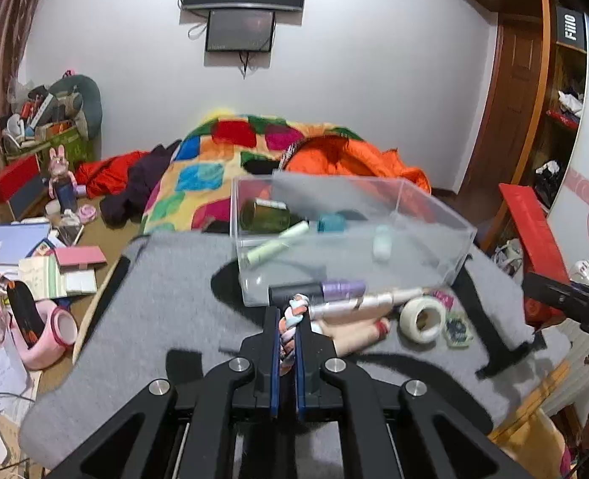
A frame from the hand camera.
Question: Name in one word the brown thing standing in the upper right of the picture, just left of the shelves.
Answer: Door

Question: What depth would a depth sensor at the camera report for the cardboard tube at (352, 335)?
Answer: 19.2 centimeters

Question: The white pen at (369, 303) — depth?
Answer: 20.9 centimeters

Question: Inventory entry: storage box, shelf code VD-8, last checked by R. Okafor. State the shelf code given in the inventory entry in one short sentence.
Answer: The shelf code is VD-8.

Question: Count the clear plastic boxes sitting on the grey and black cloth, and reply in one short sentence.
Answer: There is one clear plastic box on the cloth.

Question: depth from camera for the tape roll at (422, 318)
Answer: 21.0 centimeters

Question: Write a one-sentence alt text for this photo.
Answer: A robot gripper holds a twisted rope in front of a clear plastic box and assorted small items on a grey and black cloth.

